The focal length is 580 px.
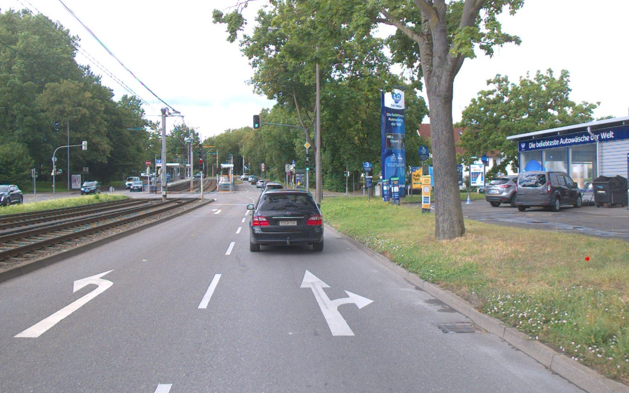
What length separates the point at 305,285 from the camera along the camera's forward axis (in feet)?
30.5

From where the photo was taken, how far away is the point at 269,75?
135 ft

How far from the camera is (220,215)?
29.6 metres

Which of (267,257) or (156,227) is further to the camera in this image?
(156,227)

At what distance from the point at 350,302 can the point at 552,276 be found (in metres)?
2.77

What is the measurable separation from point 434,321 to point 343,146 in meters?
40.1

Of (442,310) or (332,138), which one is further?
(332,138)

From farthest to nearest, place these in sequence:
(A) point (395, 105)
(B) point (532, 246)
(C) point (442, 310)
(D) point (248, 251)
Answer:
1. (A) point (395, 105)
2. (D) point (248, 251)
3. (B) point (532, 246)
4. (C) point (442, 310)

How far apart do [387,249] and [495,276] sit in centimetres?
431

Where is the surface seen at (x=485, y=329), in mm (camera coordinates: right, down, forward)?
(1925, 1426, 6598)

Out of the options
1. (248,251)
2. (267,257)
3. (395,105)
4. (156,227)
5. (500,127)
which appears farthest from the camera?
(500,127)

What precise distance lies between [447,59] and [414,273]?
5.12m

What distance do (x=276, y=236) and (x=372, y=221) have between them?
728cm

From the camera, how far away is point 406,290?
8947 mm

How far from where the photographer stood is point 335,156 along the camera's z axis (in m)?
48.1

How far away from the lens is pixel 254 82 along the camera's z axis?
41.8m

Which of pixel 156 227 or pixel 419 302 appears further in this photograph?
pixel 156 227

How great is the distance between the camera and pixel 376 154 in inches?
1842

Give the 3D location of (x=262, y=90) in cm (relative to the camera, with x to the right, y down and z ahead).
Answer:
(-377, -725, 4173)

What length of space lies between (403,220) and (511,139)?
1134 inches

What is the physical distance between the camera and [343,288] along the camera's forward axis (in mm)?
9144

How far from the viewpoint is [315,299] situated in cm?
821

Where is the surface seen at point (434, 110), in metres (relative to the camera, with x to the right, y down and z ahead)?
(2.67, -1.82, 12.97)
